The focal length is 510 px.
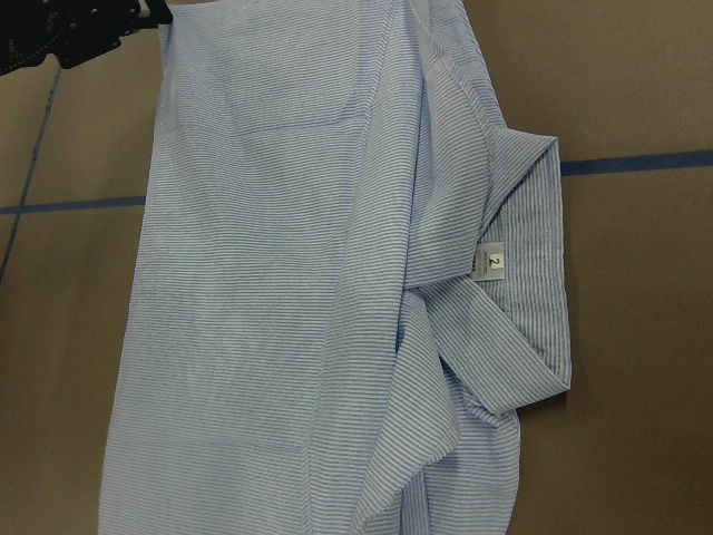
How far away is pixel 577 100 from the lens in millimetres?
346

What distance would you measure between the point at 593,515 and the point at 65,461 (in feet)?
1.492

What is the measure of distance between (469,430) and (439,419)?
0.084 ft

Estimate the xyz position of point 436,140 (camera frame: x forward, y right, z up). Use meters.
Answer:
(0.372, 0.056, 0.090)

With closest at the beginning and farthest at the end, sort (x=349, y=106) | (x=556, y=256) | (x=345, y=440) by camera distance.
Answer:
(x=556, y=256), (x=345, y=440), (x=349, y=106)

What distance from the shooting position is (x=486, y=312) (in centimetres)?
32.7

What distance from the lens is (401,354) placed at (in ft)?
1.086

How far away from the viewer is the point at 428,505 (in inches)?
12.22

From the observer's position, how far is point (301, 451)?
36.1 cm

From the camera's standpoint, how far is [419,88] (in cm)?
39.1

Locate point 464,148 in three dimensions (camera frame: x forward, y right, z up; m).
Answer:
(0.355, 0.073, 0.081)

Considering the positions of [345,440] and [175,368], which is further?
[175,368]

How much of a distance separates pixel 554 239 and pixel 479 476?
0.500ft

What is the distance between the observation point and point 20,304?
0.584 meters

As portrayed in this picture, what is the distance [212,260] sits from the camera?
1.459 ft

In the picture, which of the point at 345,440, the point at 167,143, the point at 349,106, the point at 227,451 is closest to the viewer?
the point at 345,440

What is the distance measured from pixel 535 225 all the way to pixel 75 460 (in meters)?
0.454

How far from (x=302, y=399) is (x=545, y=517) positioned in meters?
0.174

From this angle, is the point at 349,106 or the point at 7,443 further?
the point at 7,443

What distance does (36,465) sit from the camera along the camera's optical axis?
50.1cm

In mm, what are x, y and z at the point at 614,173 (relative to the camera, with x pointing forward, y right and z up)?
(323, 161, 58)

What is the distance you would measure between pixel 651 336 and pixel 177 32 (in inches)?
20.24

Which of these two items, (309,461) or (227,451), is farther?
(227,451)
